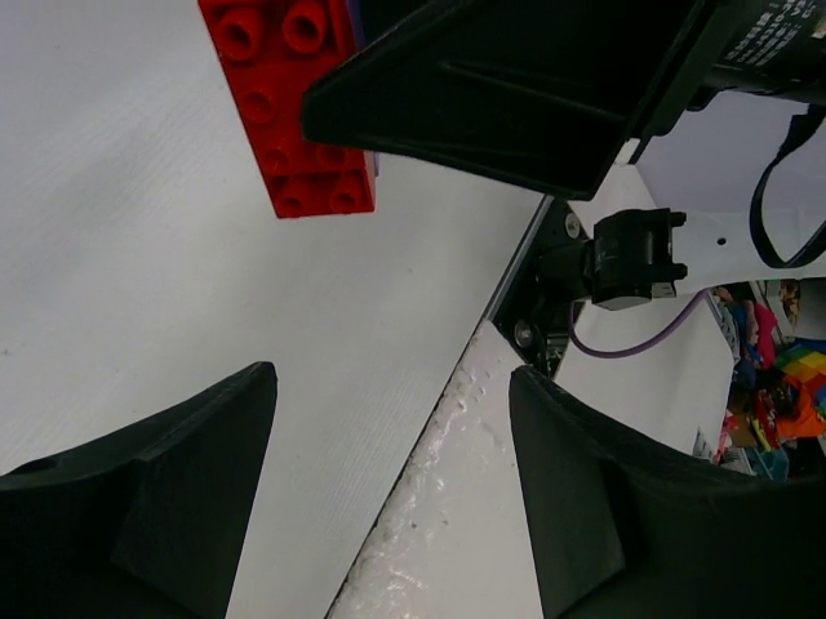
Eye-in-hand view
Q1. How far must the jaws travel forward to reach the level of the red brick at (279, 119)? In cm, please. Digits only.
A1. 4.2

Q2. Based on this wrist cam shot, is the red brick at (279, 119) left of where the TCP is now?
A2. yes

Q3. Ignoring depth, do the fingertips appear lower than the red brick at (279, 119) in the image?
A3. yes

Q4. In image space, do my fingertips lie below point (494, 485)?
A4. no

